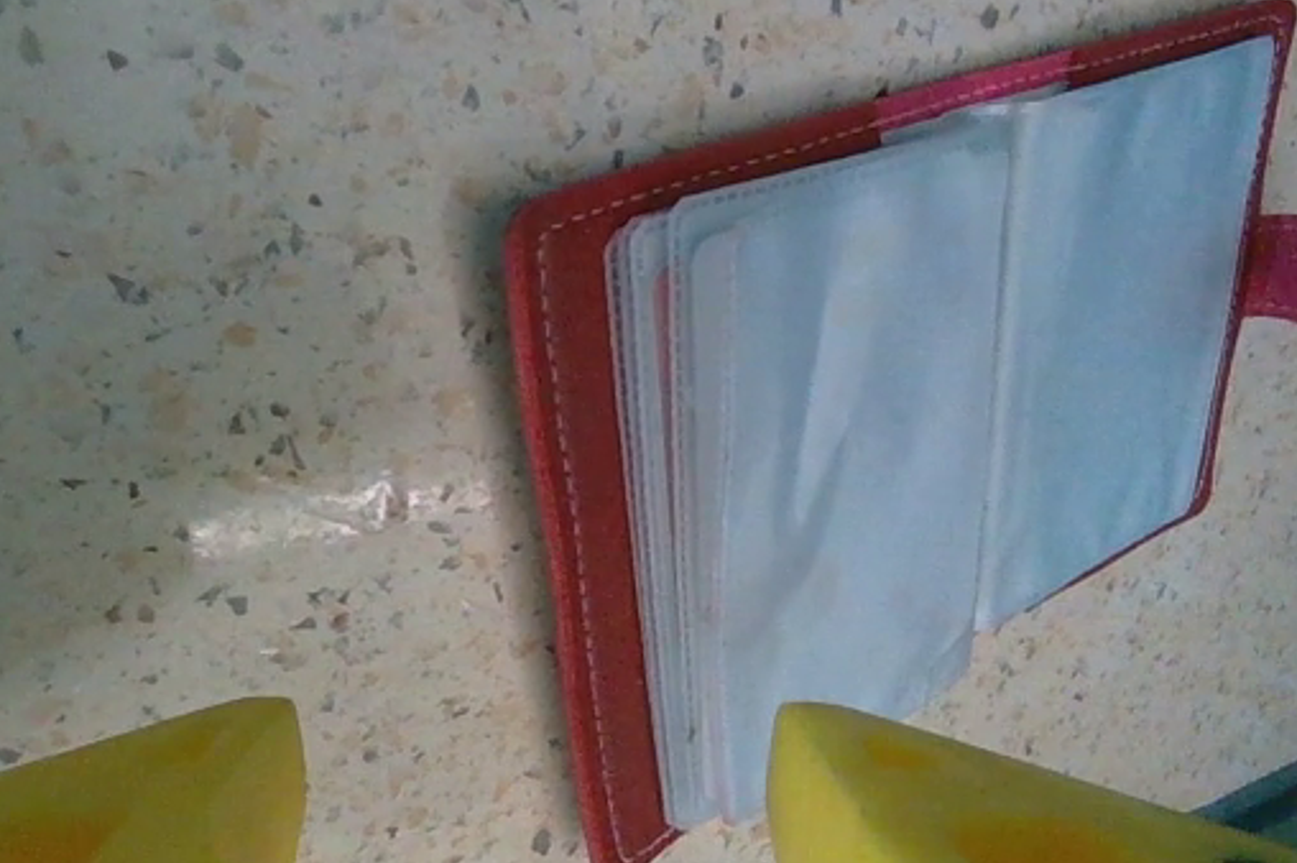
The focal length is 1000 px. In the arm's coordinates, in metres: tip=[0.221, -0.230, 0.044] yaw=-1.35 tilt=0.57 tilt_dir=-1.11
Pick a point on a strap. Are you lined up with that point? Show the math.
Strap: pixel (1290, 248)
Spot straight below the gripper: (387, 589)
Offset right in the picture ≈ 0.171 m
Offset up in the picture ≈ 0.027 m
Picture right, in the arm's axes = (cos(yaw), sin(yaw)) = (cos(-1.35), sin(-1.35)) = (0.219, -0.976)
Picture up, in the arm's axes = (-sin(yaw), cos(yaw)) = (0.976, 0.219)
Move = offset right · picture right + offset up · picture up = 0.171 · (0.219, -0.976) + 0.027 · (0.976, 0.219) = (0.064, -0.161) m
Target = tip + move = (0.221, -0.230) + (0.064, -0.161) = (0.285, -0.391) m
Distance to move = √(0.064² + (-0.161)²) = 0.173 m
Lined up (within 0.02 m)? 0.173 ≥ 0.02, so no
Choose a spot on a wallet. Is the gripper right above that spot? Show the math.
Wallet: pixel (869, 368)
Spot straight below the gripper: (387, 589)
Offset right in the picture ≈ 0.066 m
Offset up in the picture ≈ 0.020 m
Picture right, in the arm's axes = (cos(yaw), sin(yaw)) = (cos(-1.35), sin(-1.35)) = (0.219, -0.976)
Picture up, in the arm's axes = (-sin(yaw), cos(yaw)) = (0.976, 0.219)
Move = offset right · picture right + offset up · picture up = 0.066 · (0.219, -0.976) + 0.020 · (0.976, 0.219) = (0.034, -0.060) m
Target = tip + move = (0.221, -0.230) + (0.034, -0.060) = (0.255, -0.290) m
Distance to move = √(0.034² + (-0.060)²) = 0.069 m
Lined up (within 0.02 m)? 0.069 ≥ 0.02, so no
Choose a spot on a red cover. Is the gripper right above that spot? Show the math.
Red cover: pixel (557, 236)
Spot straight below the gripper: (387, 589)
Offset right in the picture ≈ 0.018 m
Offset up in the picture ≈ 0.043 m
Picture right, in the arm's axes = (cos(yaw), sin(yaw)) = (cos(-1.35), sin(-1.35)) = (0.219, -0.976)
Picture up, in the arm's axes = (-sin(yaw), cos(yaw)) = (0.976, 0.219)
Move = offset right · picture right + offset up · picture up = 0.018 · (0.219, -0.976) + 0.043 · (0.976, 0.219) = (0.046, -0.008) m
Target = tip + move = (0.221, -0.230) + (0.046, -0.008) = (0.267, -0.238) m
Distance to move = √(0.046² + (-0.008)²) = 0.047 m
Lined up (within 0.02 m)? 0.047 ≥ 0.02, so no
